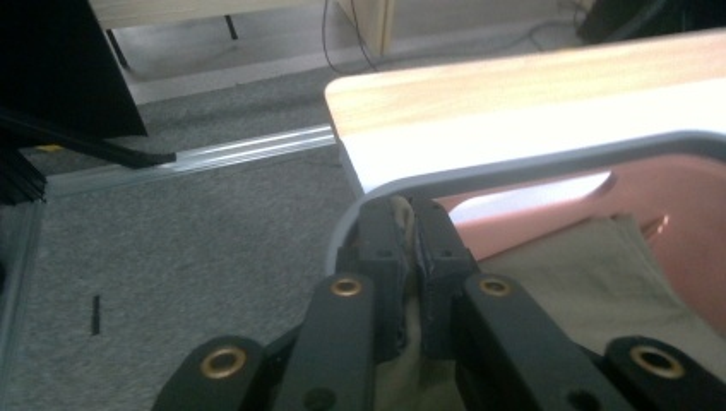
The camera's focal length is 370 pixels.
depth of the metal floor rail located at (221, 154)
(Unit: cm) 111.2 centimetres
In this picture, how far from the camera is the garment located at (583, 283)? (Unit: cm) 17.8 centimetres
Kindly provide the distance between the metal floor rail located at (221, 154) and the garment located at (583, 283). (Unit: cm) 109.1 centimetres
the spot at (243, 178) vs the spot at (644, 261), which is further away the spot at (243, 178)
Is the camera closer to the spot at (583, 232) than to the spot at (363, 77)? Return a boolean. true
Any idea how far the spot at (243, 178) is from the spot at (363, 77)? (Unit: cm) 81.0 centimetres
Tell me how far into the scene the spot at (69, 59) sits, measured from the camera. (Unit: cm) 82.2 centimetres
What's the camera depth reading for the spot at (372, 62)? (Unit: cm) 145.8 centimetres
